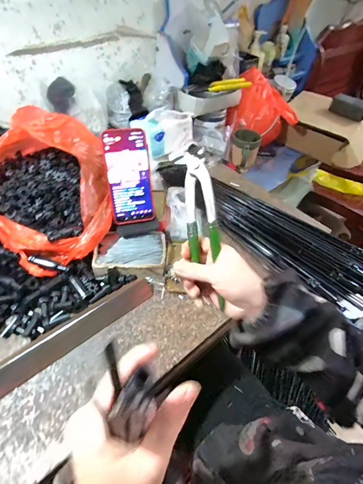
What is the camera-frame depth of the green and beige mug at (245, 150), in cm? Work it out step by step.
Edges: (241, 128), (241, 172)
Actual size across the line of sight ≈ 13.0 cm
Size in pixels = 172 − 128 = 44 px
Focal length ≈ 270 px
Distance from the camera = focal length × actual size / size in pixels = 270 × 13.0 / 44 = 79.8 cm
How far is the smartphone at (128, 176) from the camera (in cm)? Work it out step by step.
Edges: (122, 129), (136, 222)
Actual size across the line of sight ≈ 17.2 cm
Size in pixels = √((136 − 122)² + (222 − 129)²) = 94 px
Distance from the camera = focal length × actual size / size in pixels = 270 × 17.2 / 94 = 49.4 cm
